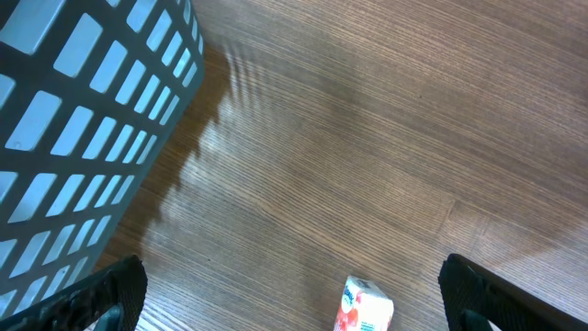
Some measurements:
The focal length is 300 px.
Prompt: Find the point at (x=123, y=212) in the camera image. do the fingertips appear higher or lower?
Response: lower

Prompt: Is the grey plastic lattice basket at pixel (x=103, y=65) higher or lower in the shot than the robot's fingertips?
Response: higher

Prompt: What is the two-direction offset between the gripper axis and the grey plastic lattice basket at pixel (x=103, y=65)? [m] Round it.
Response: left by 0.09m, then up by 0.05m

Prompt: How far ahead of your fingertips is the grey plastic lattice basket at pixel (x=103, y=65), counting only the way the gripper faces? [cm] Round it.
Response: 8cm

